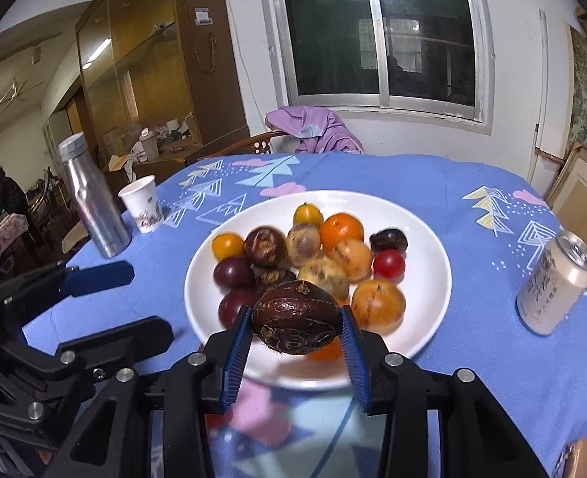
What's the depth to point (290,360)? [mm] 180 mm
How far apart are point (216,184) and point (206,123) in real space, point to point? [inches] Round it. 32 in
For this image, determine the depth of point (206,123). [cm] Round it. 112 cm
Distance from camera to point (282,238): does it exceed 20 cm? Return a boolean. true
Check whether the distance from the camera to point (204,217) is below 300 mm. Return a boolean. false
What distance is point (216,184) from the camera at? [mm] 503 mm
